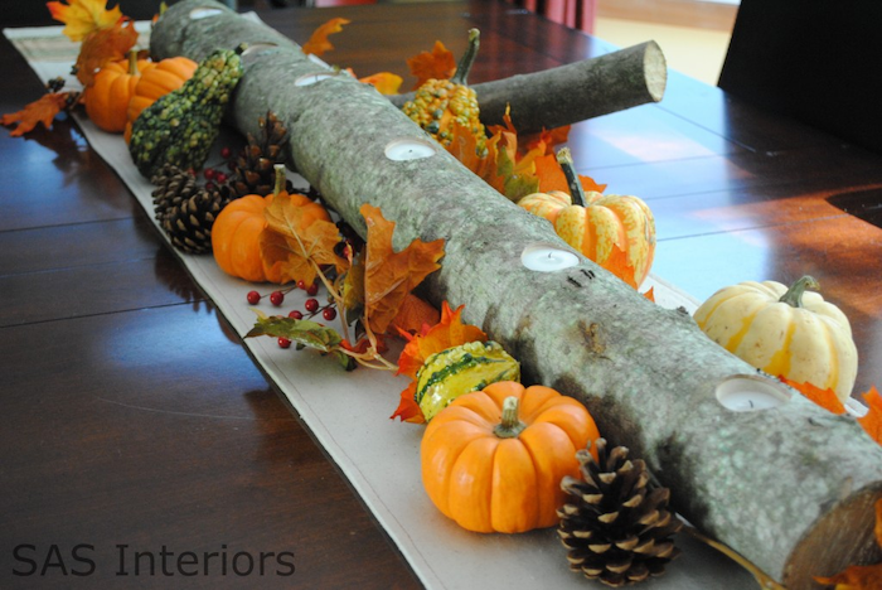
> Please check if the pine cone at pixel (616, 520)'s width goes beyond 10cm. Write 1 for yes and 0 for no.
0
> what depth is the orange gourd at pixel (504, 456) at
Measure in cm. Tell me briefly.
Looks like 75.7cm.
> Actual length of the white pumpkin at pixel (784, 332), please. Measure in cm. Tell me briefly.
Best guess, 9.7cm.
